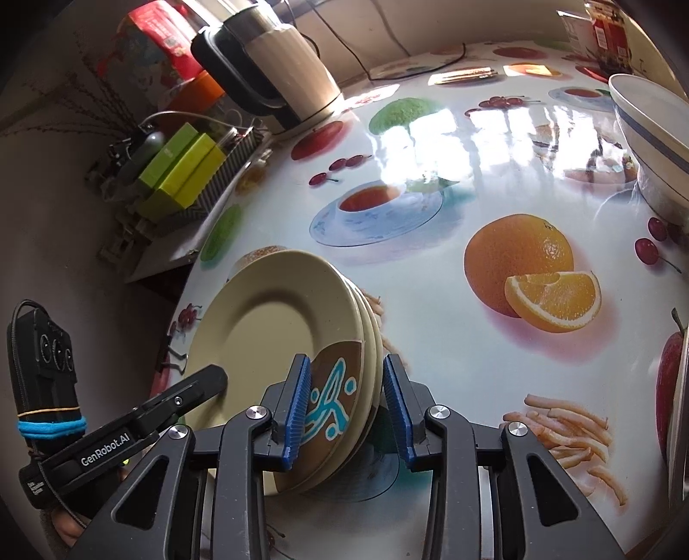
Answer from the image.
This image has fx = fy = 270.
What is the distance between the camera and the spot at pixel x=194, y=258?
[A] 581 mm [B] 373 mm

B

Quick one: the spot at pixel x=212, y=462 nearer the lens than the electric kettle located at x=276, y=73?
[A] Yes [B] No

A

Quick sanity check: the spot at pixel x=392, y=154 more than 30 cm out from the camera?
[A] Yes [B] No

B

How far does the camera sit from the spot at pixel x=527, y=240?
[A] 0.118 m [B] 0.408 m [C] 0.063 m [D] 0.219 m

A

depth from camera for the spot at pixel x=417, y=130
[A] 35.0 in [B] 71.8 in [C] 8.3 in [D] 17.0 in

C

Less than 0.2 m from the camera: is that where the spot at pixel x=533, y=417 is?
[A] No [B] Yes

B

